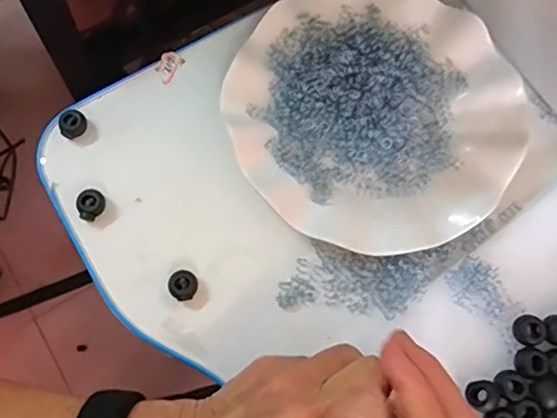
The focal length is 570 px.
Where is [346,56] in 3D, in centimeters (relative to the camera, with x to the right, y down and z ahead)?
(4.3, -9.8, 37.0)

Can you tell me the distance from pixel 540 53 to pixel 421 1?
0.083 m

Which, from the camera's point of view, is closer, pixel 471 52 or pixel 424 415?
pixel 424 415

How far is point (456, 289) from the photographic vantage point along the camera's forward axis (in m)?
0.356

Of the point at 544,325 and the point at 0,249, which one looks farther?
the point at 0,249

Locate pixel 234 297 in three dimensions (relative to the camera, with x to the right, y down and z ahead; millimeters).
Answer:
(-28, 55, 352)

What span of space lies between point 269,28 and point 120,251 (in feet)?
0.574

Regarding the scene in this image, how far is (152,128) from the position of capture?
376 millimetres

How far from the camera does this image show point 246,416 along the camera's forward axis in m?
0.275

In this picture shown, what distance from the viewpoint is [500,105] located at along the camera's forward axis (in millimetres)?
385

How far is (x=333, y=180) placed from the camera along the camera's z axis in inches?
14.57

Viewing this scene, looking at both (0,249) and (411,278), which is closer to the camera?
(411,278)

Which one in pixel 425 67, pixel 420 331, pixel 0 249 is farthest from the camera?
pixel 0 249

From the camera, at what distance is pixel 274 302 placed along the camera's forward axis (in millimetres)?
352

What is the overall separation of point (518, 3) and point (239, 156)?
20.4cm

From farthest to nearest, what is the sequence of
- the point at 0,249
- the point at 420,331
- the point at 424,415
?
1. the point at 0,249
2. the point at 420,331
3. the point at 424,415

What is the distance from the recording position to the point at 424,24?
15.55 inches

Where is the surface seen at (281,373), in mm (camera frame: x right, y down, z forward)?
(1, 82, 284)

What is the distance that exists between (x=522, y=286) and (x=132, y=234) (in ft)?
0.796

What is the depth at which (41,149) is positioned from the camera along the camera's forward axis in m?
0.362

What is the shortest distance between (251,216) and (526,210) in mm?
176

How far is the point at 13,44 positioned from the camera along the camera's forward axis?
3.713 ft

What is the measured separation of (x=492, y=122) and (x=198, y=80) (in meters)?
0.195
